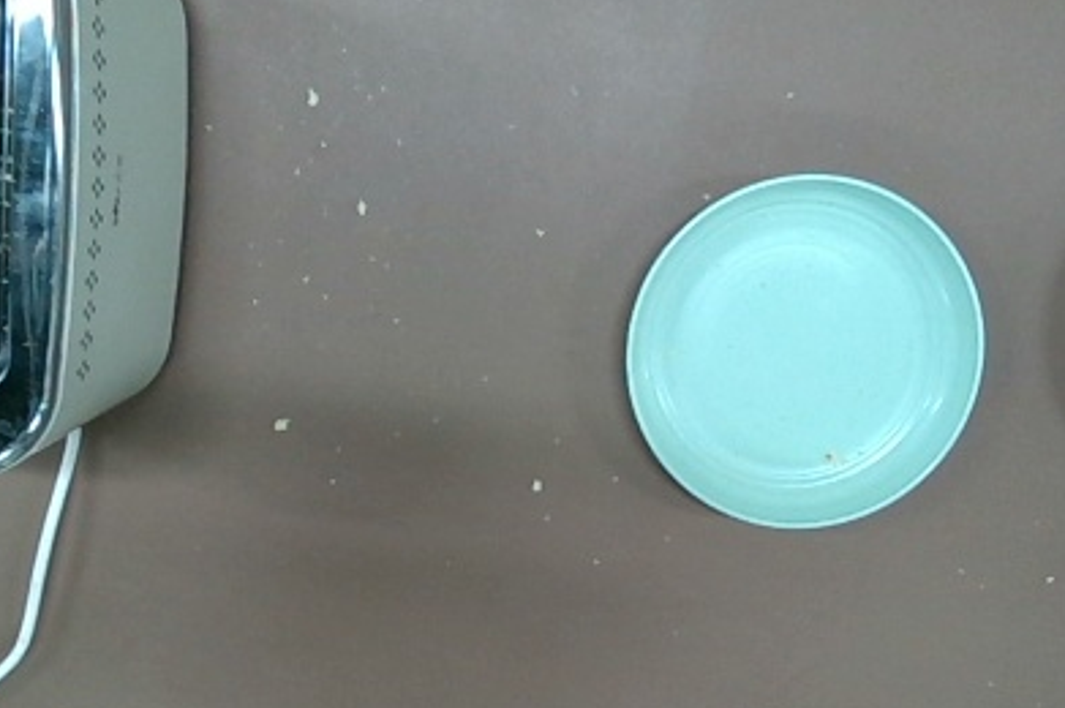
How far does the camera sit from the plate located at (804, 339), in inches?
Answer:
Roughly 23.5 in from the viewpoint.
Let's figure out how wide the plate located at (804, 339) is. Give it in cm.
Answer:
19.7 cm or so.
